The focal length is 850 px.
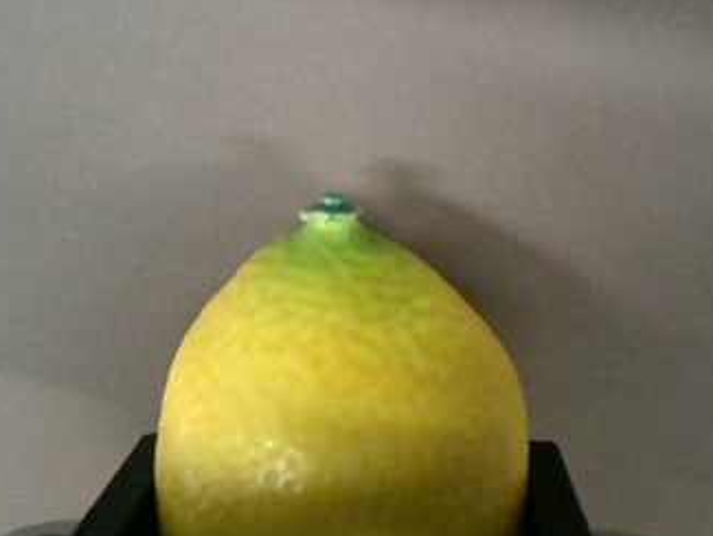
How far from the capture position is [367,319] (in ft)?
0.423

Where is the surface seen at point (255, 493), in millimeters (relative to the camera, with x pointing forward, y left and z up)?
(123, 14, -31)

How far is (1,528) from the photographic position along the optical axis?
0.224m

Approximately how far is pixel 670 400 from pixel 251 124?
10.0 centimetres

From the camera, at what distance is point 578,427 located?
0.585 ft

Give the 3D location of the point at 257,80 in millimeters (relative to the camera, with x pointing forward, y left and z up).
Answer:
(154, 18, 34)

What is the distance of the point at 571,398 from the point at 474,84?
2.73 inches

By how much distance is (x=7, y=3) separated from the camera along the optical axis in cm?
15.6

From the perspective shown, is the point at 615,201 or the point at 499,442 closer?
the point at 499,442

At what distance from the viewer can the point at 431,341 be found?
0.427 feet

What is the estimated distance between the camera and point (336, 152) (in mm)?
158

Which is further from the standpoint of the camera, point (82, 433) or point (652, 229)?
point (82, 433)

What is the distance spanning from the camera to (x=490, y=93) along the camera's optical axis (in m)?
0.148

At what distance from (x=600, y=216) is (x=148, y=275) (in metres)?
0.092

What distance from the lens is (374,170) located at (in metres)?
0.159

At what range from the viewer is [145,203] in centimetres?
17.1

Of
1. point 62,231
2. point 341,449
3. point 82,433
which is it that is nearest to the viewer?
point 341,449

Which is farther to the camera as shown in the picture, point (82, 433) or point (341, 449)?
point (82, 433)

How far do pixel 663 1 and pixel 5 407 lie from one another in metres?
0.167

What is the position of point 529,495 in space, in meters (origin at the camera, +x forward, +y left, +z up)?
(0.141, -0.028, -0.037)

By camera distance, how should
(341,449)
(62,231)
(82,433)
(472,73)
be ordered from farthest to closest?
(82,433), (62,231), (472,73), (341,449)

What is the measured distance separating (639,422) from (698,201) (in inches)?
1.99
